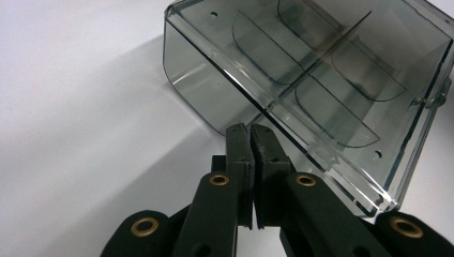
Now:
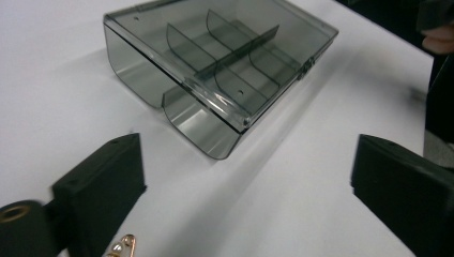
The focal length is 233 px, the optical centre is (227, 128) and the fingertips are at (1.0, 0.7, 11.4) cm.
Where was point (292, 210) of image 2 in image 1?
out of view
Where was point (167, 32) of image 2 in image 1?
[234, 19]
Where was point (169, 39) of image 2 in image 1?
[234, 27]
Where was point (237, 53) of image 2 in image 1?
[319, 51]
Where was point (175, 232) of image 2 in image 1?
out of view
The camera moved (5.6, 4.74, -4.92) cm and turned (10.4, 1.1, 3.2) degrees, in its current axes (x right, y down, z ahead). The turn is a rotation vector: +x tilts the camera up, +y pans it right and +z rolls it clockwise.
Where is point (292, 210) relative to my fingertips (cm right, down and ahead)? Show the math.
Match in image 1: out of view, so can't triangulate
Depth ≈ 16.9 cm
Right of the camera = (x − centre x) × depth ÷ focal length = (292 − 227) × 16.9 ÷ 233 = 4.7 cm
Down from the camera = (y − centre y) × depth ÷ focal length = (210 − 128) × 16.9 ÷ 233 = 5.9 cm
From the fingertips = (right, down, depth) − fingertips = (4.7, 5.9, 16.9) − (1.0, 0.7, 11.4) = (3.7, 5.2, 5.5) cm
Between the fingers? no
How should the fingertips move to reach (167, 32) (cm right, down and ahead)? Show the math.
Match in image 1: (234, 19)
Lens distortion: small
Without the rotation = (234, 19) rotated by (-10.4, -1.1, -3.2) degrees = (225, 67)
Shift in x = 225 − 167 = 58 px
Pixels from centre = 225 − 227 = -2 px
Depth = (focal length × move right − pixels from centre × move ahead) ÷ shift = (233 × 5.6 − (-2) × (-4.92)) ÷ 58 = (1304.8 − 9.84) ÷ 58 = 1294.96 ÷ 58 = 22.3 cm
Right of the camera = (x − centre x) × depth ÷ focal length = (167 − 227) × 22.3 ÷ 233 = -5.7 cm
Down from the camera = (y − centre y) × depth ÷ focal length = (32 − 128) × 22.3 ÷ 233 = -9.2 cm
From the fingertips = (right, down, depth) − fingertips = (-5.7, -9.2, 22.3) − (1.0, 0.7, 11.4) = (-6.7, -9.9, 10.9) cm
Between the fingers? no
